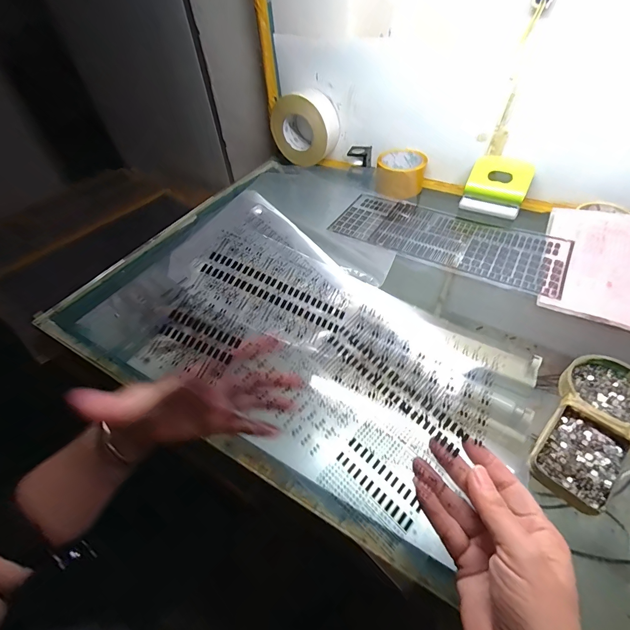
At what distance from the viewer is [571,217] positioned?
0.547 m

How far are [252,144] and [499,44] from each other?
0.704m

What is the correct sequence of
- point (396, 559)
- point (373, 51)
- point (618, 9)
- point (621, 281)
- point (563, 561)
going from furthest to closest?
point (373, 51)
point (618, 9)
point (621, 281)
point (396, 559)
point (563, 561)

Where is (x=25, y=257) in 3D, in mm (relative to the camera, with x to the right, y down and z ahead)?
(-851, -170, 970)

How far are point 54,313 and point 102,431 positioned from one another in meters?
0.308

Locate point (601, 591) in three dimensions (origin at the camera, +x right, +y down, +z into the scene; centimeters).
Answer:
(32.7, 31.5, 37.7)

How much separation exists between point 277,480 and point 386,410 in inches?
5.64

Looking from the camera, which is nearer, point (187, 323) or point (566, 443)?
point (187, 323)

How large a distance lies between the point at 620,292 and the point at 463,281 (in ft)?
1.862

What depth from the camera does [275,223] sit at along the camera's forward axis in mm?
329

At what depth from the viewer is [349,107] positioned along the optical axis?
0.697 metres

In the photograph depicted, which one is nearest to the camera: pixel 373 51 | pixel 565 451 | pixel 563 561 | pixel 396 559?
pixel 563 561

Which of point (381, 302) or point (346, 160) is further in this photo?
point (346, 160)

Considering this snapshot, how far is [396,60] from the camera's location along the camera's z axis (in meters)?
0.736

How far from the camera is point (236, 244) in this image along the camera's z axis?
314mm

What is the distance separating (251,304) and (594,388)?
0.375 metres

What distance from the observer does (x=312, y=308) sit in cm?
29.8

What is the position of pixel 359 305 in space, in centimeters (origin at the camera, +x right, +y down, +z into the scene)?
(4.1, -0.9, 30.7)

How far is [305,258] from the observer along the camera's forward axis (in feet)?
1.043

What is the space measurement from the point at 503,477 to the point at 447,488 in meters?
0.044

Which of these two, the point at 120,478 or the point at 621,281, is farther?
the point at 621,281

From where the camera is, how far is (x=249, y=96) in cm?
93.4

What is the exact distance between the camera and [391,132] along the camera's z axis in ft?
2.746
